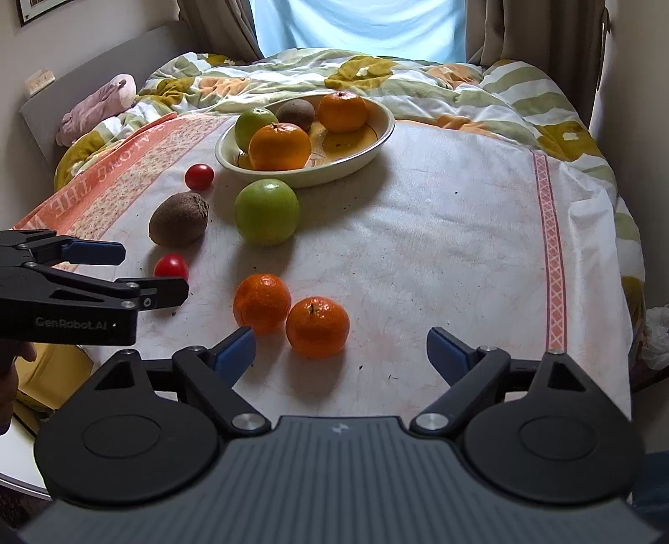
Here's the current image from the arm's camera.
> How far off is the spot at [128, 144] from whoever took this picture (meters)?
about 0.440 meters
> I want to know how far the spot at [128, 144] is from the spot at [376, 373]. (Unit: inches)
about 21.6 inches
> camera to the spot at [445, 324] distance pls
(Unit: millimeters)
about 192 millimeters
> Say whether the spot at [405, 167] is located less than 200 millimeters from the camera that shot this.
no
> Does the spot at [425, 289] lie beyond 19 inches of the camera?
no
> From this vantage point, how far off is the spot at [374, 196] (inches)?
about 11.1 inches
